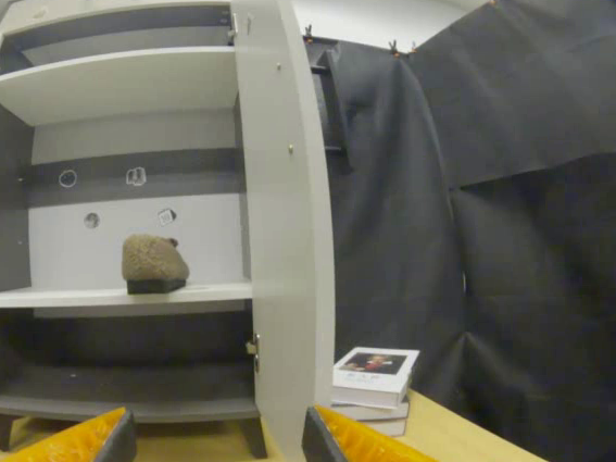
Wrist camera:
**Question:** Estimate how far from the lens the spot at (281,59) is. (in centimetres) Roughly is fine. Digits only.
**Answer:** 29

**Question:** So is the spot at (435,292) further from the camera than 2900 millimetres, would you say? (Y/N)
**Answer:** N

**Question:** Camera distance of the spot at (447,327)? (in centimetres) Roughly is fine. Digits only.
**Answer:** 115

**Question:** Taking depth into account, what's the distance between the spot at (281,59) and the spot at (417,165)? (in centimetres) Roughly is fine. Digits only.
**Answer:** 103

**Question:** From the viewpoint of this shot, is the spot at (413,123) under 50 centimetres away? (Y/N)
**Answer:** N

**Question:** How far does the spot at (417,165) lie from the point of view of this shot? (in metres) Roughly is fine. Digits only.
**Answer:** 1.22

